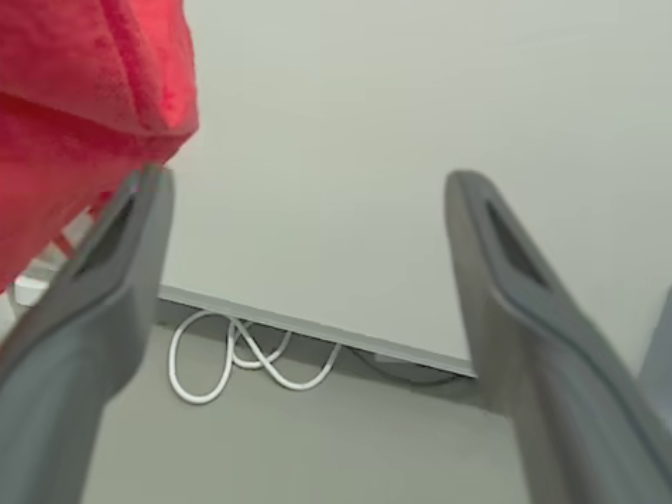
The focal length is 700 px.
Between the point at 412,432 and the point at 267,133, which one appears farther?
the point at 412,432

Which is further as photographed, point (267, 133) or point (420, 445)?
point (420, 445)

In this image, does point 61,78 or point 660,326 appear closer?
point 61,78

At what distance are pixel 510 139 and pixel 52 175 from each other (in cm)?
56.3

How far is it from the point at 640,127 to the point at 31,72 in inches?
23.51

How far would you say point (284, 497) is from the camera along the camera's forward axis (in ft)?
2.338

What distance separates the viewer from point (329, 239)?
0.750 metres

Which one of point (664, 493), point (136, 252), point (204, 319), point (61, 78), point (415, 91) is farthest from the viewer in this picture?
point (204, 319)

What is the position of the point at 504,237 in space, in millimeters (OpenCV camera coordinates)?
(22, -2, 94)

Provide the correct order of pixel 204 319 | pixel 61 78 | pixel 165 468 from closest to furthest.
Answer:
pixel 61 78 → pixel 165 468 → pixel 204 319

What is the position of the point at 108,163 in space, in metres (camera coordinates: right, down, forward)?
(-0.048, -0.018, 0.141)

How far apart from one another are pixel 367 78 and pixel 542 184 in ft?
0.642

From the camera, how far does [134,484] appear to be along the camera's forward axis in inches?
27.62

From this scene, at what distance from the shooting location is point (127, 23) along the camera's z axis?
0.414ft

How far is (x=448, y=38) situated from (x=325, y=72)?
0.122m

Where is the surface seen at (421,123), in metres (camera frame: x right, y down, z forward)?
(0.081, -0.124, 0.658)

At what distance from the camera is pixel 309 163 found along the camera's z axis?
2.321 feet

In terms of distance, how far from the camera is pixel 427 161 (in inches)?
26.65

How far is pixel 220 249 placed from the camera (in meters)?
0.792

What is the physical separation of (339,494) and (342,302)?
19.5cm

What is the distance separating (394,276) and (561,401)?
68.4 cm

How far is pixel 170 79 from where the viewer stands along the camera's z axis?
139 millimetres

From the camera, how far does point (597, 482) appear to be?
65mm
